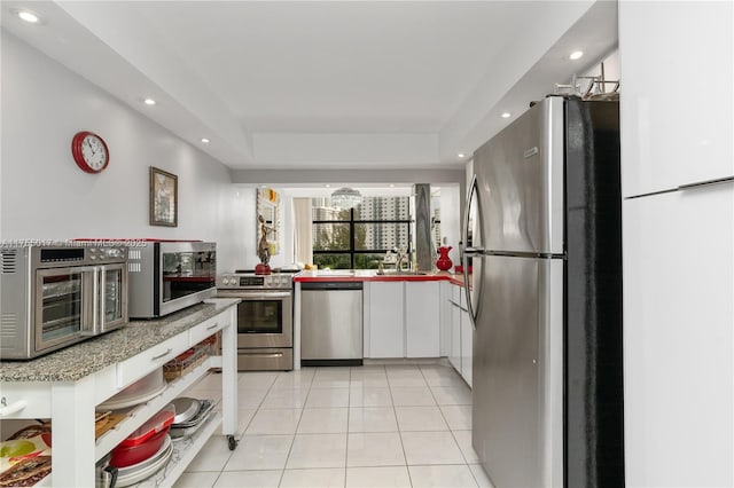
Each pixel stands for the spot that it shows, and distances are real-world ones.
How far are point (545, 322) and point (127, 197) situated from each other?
98.1 inches

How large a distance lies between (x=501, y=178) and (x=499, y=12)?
3.07ft

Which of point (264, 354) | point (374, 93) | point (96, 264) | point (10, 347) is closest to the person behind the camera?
point (10, 347)

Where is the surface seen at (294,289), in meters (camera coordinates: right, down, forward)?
(-0.73, 0.45, 4.01)

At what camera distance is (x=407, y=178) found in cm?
471

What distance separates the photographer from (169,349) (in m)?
1.63

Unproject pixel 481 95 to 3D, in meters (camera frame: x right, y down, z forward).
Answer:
(0.81, -1.06, 2.87)

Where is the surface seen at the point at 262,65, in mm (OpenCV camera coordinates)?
(-687, -1168, 2637)

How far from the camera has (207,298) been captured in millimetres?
2441

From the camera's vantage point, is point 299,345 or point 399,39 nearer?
point 399,39

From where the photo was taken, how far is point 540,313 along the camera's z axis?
56.2 inches

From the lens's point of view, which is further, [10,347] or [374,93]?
[374,93]

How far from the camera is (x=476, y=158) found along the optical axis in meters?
2.09

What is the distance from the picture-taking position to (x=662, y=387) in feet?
3.38

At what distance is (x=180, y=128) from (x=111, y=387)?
2.32 meters

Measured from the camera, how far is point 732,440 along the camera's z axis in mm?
832

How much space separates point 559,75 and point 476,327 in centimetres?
141

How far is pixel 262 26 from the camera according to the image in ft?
7.11

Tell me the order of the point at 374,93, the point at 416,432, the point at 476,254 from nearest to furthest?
the point at 476,254, the point at 416,432, the point at 374,93

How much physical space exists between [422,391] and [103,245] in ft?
8.52

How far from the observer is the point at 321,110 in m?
3.50

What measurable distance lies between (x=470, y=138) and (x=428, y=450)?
2.42m

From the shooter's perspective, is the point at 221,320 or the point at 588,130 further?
the point at 221,320
